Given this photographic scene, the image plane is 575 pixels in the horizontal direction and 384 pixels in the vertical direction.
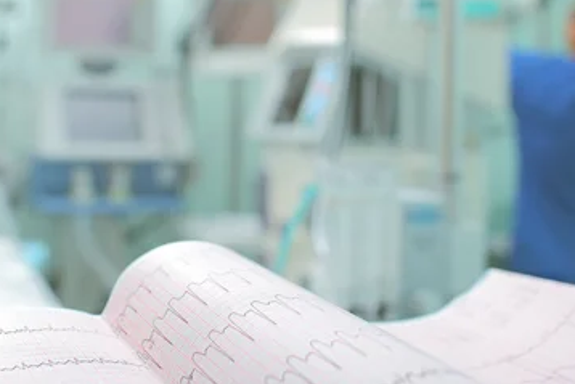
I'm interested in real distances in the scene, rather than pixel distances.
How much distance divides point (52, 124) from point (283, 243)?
6.23 ft

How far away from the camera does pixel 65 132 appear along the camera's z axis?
3331 mm

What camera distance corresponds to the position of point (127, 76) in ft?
13.7

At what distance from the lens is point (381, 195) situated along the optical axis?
5.46 feet

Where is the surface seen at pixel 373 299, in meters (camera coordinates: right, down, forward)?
(0.16, 0.20, 1.66)

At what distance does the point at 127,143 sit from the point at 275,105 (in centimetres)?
96

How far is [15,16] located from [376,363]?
145 inches

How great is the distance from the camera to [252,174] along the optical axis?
4.40 metres

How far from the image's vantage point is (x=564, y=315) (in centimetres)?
92

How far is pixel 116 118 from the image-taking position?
3.50m

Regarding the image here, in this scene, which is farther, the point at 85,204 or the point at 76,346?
the point at 85,204

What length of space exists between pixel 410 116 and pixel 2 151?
1935mm

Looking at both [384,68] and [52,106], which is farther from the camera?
[52,106]

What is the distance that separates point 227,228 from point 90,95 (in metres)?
0.92

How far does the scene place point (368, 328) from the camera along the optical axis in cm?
65

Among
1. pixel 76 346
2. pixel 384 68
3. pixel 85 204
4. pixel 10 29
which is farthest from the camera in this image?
pixel 10 29

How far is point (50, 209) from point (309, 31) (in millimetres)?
1221

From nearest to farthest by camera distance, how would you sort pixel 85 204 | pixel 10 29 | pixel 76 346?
pixel 76 346 → pixel 85 204 → pixel 10 29

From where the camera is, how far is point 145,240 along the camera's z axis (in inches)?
159

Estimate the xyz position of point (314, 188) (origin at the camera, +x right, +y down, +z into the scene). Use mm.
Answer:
(50, -6, 1662)

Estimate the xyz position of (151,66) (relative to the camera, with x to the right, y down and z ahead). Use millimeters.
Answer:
(-579, -534, 3681)

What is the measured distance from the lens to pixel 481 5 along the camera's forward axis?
2162mm
